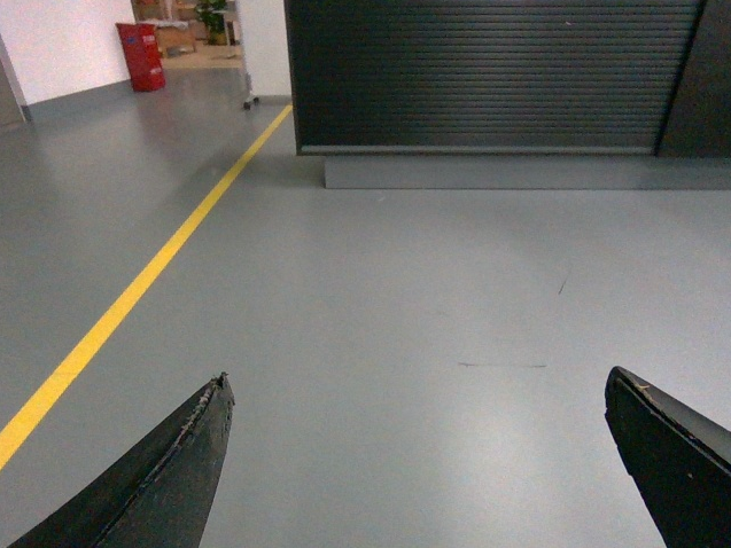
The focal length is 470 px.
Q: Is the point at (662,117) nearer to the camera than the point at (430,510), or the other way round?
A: The point at (430,510)
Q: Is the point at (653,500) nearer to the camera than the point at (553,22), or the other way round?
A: The point at (653,500)
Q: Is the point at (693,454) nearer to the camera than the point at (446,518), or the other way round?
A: The point at (693,454)
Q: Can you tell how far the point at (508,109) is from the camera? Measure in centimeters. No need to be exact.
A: Roughly 160 cm
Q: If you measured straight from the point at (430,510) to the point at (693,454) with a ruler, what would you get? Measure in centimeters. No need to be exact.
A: Roughly 68 cm
